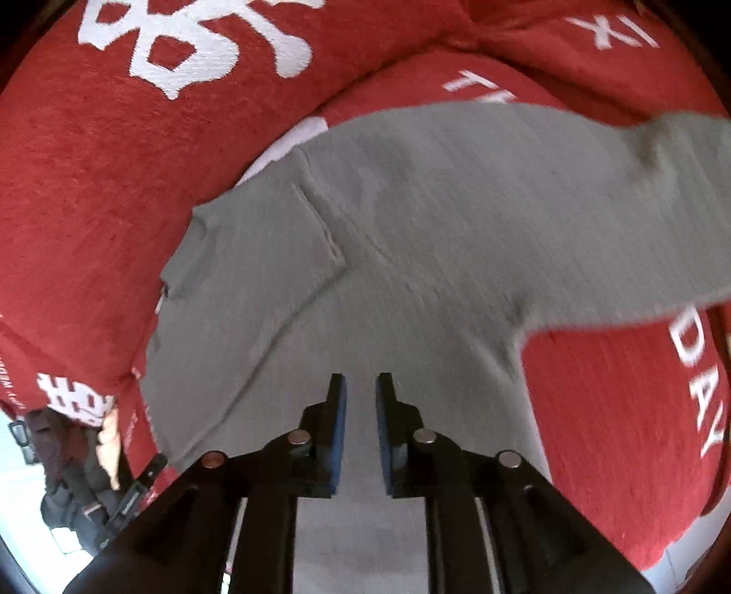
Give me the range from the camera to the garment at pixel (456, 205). approx. 12.7 centimeters
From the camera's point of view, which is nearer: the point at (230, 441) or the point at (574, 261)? the point at (574, 261)
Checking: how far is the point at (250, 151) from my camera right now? approx. 19.7 centimeters
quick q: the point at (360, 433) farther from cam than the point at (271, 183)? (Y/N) N
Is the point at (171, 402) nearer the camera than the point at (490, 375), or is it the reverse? the point at (490, 375)
